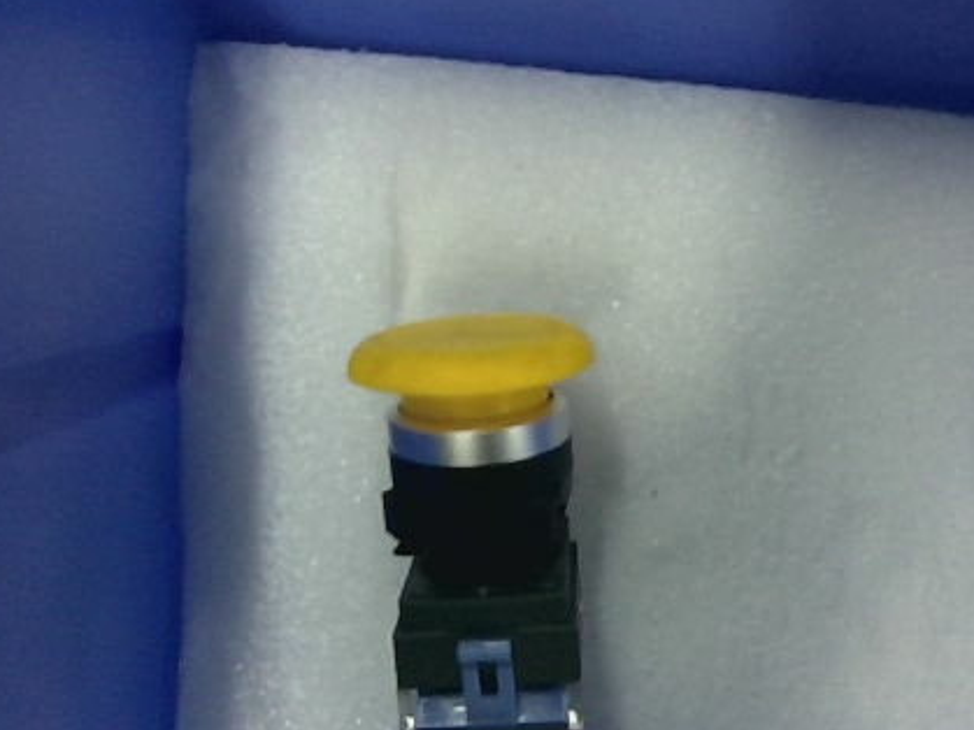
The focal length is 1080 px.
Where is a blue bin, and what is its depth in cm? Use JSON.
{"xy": [15, 24], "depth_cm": 13.9}
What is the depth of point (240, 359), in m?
0.198
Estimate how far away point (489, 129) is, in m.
0.192
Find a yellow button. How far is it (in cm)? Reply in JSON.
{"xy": [463, 373], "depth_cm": 15.7}
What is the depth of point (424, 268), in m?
0.195
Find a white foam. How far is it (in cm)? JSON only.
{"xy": [851, 310], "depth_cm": 19.5}
